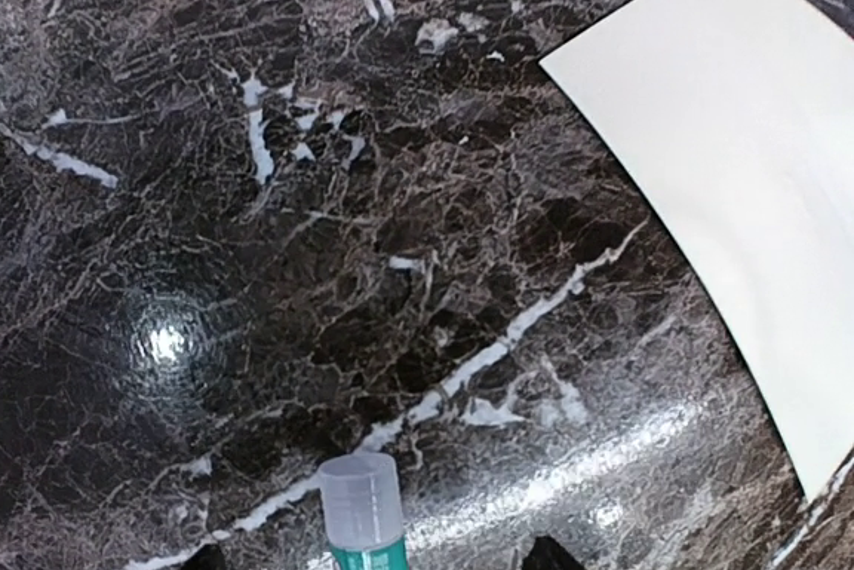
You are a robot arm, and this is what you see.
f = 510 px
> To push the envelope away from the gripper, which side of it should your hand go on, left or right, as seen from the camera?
Left.
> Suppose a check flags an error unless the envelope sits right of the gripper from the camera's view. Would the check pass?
Yes.
